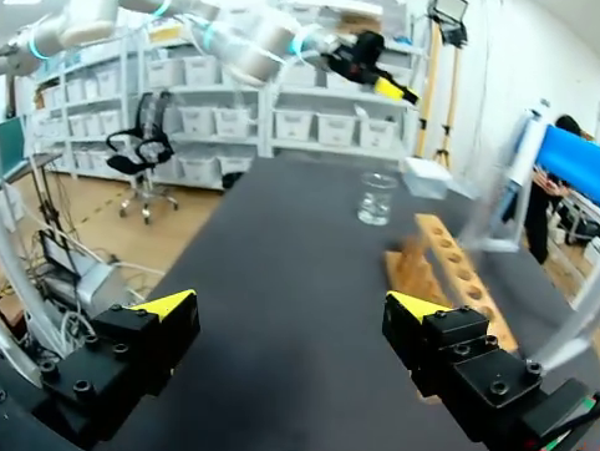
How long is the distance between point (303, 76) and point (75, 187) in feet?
9.044

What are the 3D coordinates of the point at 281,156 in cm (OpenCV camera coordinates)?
(-15.5, -59.3, 220.4)

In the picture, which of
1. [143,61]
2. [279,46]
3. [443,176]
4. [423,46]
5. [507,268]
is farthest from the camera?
[143,61]

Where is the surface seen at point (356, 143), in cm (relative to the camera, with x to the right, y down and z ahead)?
(44.1, -62.4, 193.1)

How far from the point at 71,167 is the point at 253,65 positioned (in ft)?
10.846

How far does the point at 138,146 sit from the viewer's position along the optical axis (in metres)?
1.457

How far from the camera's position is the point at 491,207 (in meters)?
0.376

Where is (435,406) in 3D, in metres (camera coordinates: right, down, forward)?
(0.134, 0.183, 0.189)

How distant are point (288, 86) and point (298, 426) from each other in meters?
1.929

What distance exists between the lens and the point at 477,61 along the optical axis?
5.586ft

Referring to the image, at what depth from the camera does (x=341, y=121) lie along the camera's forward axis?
5.714 feet

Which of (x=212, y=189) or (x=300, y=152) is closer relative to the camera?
(x=300, y=152)

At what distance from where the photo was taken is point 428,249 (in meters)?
0.428

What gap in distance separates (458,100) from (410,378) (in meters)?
2.553

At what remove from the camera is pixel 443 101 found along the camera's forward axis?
1.962 meters

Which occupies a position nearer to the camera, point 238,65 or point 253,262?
point 253,262

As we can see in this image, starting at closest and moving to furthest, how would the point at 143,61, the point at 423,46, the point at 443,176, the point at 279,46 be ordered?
the point at 279,46
the point at 443,176
the point at 423,46
the point at 143,61

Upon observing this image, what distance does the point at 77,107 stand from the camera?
2.135 metres

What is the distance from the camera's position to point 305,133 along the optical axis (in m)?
1.888

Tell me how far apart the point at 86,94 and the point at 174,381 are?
3096 millimetres

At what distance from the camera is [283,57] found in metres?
0.465

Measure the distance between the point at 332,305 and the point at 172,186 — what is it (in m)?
2.450

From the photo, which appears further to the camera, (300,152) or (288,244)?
(300,152)
